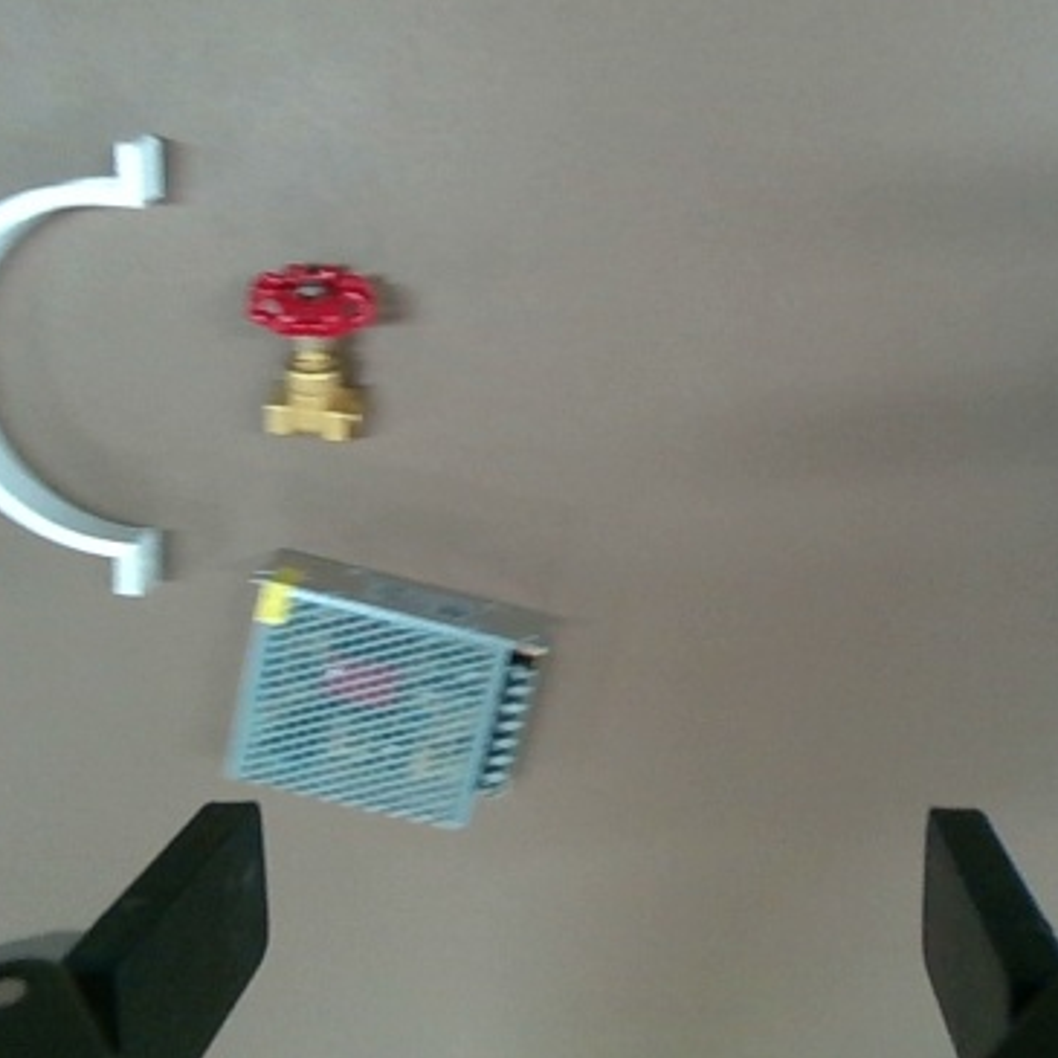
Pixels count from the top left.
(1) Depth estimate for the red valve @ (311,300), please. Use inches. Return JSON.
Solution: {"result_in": 17.9}
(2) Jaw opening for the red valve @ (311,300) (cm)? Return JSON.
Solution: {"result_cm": 4.9}
